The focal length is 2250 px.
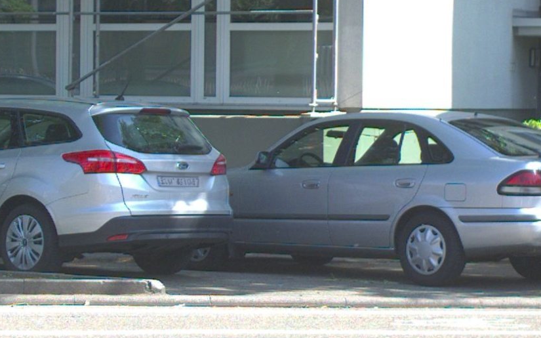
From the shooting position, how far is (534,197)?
17.8 metres

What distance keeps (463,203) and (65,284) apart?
3426mm

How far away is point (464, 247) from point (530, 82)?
14.4 m

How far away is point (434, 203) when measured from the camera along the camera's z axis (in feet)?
60.1

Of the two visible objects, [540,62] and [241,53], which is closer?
[241,53]

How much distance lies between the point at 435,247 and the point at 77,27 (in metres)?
10.5

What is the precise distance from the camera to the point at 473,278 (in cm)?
1810

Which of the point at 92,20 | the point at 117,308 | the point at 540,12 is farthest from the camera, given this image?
the point at 540,12

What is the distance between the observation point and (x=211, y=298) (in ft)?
54.8

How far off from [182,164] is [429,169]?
202 centimetres

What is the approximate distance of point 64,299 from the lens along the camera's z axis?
54.3 feet

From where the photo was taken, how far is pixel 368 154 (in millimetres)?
18933

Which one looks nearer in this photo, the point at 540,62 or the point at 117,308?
the point at 117,308

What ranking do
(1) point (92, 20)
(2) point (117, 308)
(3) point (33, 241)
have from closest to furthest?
(2) point (117, 308) < (3) point (33, 241) < (1) point (92, 20)

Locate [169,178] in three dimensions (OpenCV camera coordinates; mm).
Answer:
(-800, 75, 17746)

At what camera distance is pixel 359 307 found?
655 inches

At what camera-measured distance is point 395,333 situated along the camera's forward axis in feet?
47.4

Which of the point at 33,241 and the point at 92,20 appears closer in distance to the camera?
the point at 33,241

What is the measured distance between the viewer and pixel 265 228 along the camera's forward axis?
1961 centimetres

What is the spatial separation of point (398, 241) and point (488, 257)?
911 mm

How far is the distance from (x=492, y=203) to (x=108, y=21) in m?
10.7

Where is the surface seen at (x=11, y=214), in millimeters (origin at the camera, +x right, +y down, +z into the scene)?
(-2114, 366, 18268)

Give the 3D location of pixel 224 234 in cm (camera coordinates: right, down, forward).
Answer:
(-37, 53, 1823)
